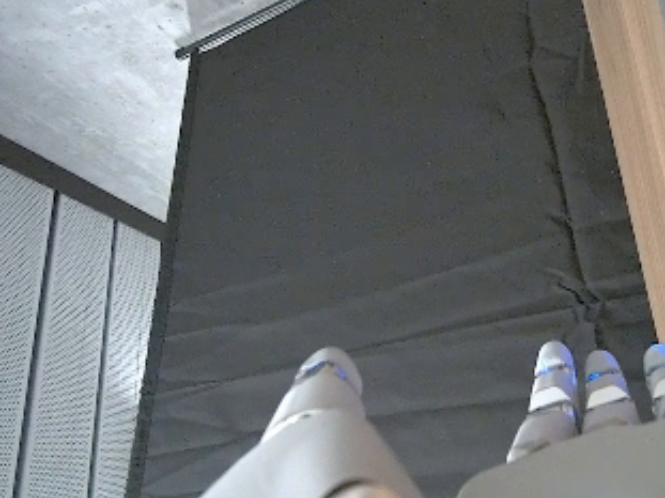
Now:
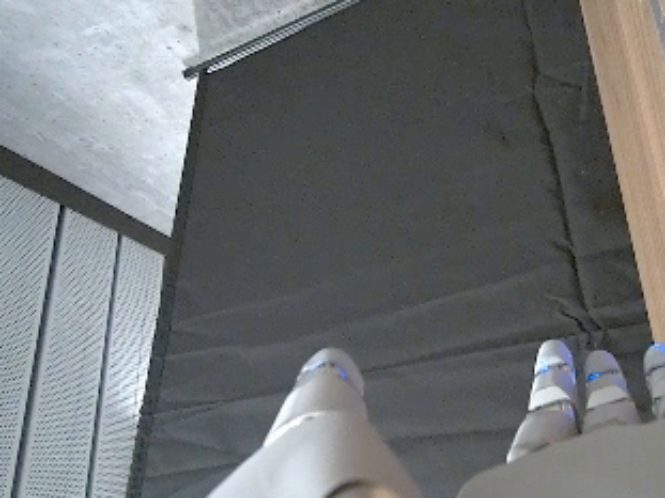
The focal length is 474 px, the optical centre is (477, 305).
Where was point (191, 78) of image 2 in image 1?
[182, 58]
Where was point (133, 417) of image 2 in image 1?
[134, 399]
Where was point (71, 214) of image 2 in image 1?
[66, 200]
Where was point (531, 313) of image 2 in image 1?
[529, 286]
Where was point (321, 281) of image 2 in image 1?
[318, 259]
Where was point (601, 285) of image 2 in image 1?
[599, 258]
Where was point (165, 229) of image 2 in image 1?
[160, 215]
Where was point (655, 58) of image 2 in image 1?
[651, 16]
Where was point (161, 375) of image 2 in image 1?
[160, 355]
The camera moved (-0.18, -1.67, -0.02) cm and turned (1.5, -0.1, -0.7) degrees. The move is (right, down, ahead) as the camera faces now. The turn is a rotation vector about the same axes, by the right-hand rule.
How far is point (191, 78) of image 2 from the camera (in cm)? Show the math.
Same point in image 1: (182, 58)
Lens distortion: small, but non-square pixels can throw off triangulation
Depth by eye: about 113.1 cm
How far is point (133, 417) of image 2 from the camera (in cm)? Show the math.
Same point in image 1: (134, 399)
Lens distortion: small, but non-square pixels can throw off triangulation
Depth by eye: about 154.7 cm
